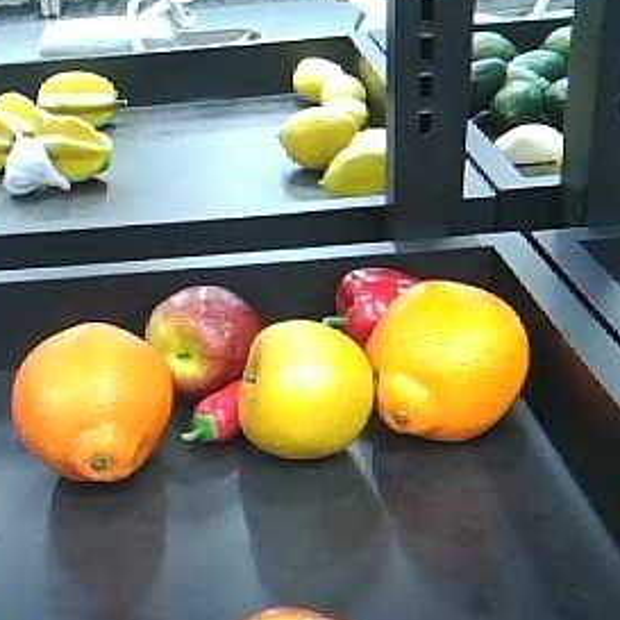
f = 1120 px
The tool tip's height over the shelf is 26.1 cm.
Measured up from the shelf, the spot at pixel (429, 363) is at 6.0 cm.
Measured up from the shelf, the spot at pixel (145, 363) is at 6.7 cm.
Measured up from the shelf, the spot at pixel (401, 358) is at 6.0 cm.
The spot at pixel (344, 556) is 0.0 cm above the shelf.
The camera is 34.6 cm above the shelf.
